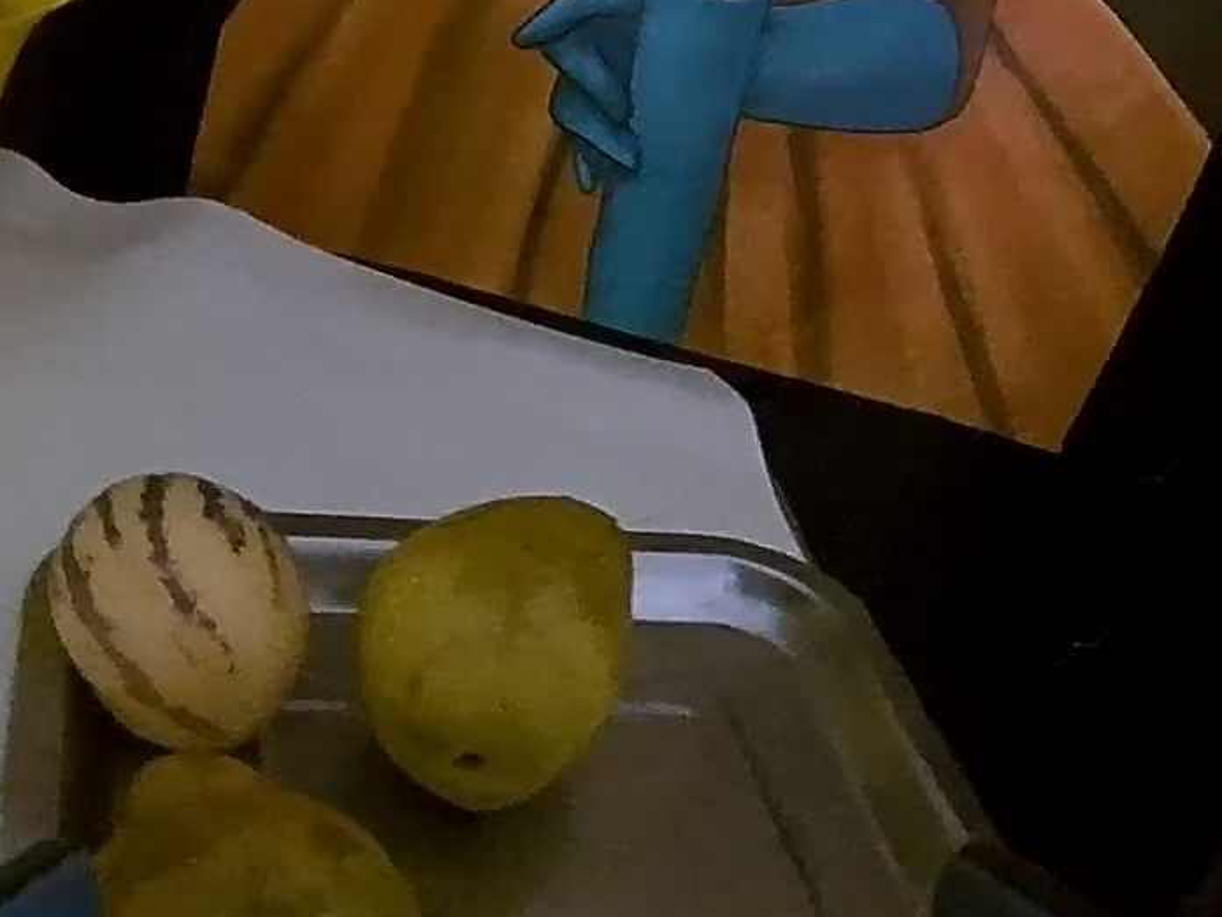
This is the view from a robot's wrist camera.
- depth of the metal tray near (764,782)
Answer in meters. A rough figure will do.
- Around 0.29 meters
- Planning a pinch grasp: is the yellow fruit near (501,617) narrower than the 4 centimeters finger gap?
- No
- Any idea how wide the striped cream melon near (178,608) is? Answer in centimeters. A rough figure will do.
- Around 5 centimeters
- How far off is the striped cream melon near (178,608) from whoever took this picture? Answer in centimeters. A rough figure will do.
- Around 24 centimeters
